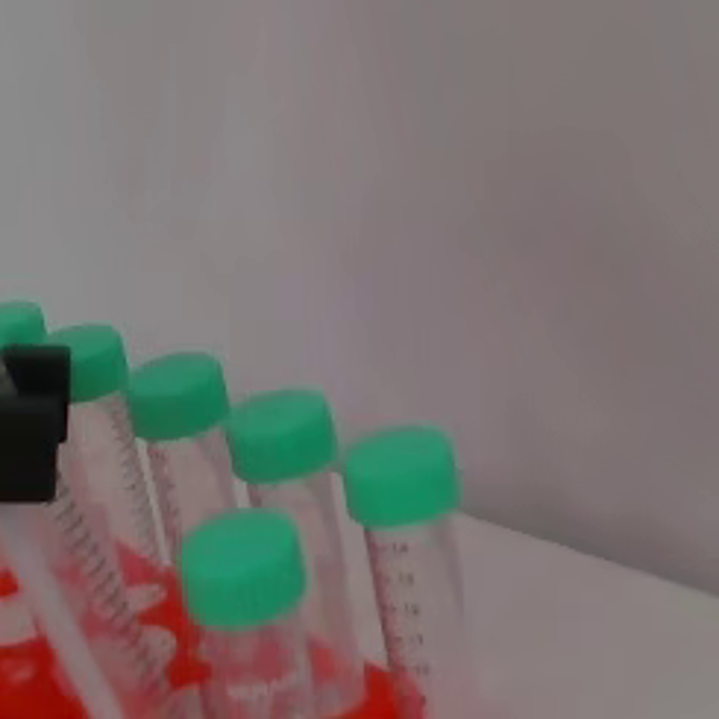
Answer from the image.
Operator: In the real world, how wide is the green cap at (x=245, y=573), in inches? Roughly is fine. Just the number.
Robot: 1
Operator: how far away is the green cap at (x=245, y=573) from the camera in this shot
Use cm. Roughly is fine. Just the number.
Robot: 33
